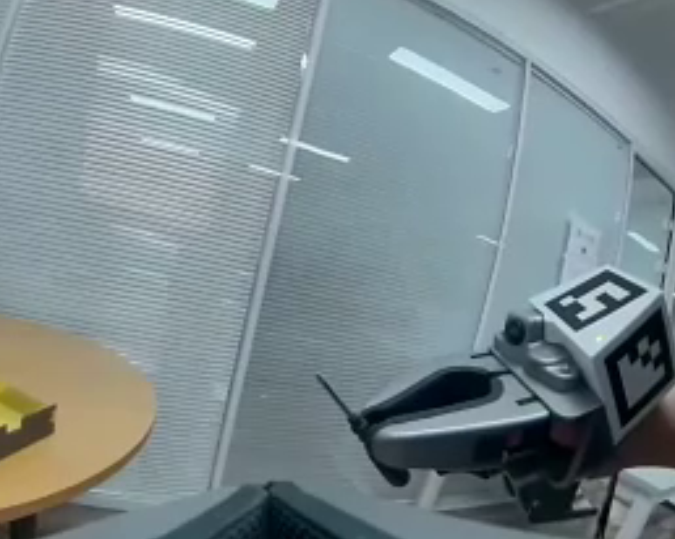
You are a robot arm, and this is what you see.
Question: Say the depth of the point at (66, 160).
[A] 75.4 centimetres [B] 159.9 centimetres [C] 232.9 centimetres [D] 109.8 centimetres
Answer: D

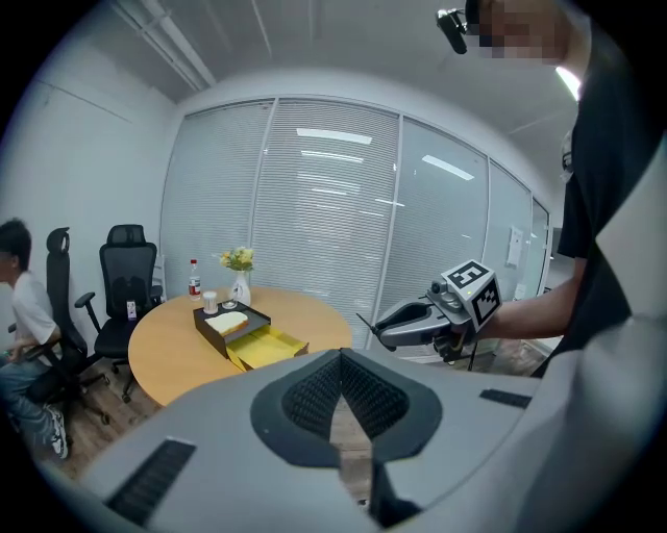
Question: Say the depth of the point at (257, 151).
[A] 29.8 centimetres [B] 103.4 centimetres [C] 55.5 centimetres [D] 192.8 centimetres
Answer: B

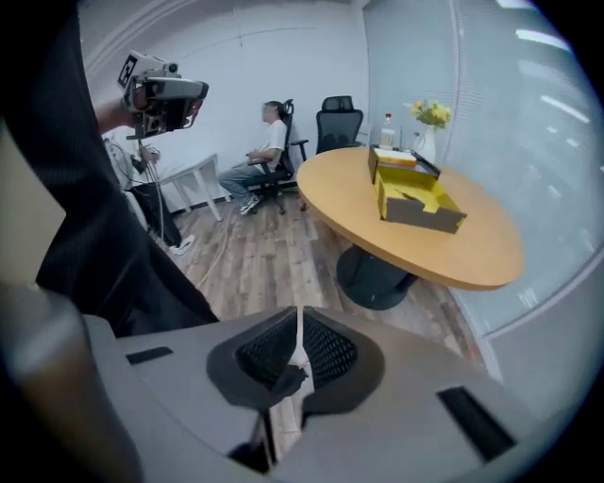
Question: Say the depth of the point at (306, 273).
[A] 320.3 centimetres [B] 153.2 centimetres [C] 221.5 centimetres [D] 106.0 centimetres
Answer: D

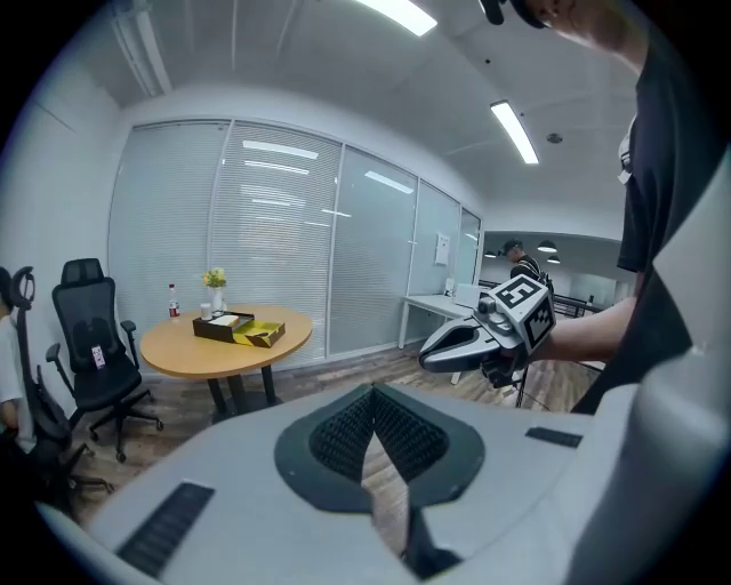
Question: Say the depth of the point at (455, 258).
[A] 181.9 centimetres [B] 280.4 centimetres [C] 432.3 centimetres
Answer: B

